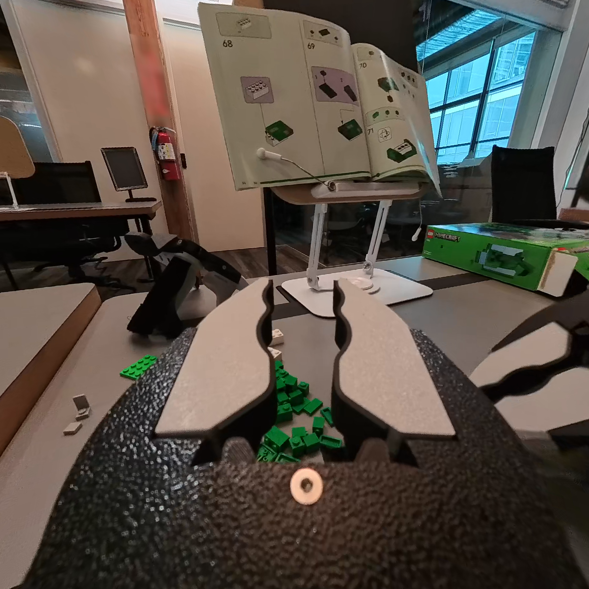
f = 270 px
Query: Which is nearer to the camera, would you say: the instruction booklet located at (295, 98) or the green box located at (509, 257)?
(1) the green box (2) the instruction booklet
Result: (2) the instruction booklet
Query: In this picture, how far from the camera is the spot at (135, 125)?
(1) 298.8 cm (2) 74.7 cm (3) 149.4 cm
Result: (1) 298.8 cm
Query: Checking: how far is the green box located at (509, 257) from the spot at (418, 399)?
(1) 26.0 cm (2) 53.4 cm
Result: (2) 53.4 cm
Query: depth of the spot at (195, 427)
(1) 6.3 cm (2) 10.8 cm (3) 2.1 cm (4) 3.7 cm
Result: (1) 6.3 cm
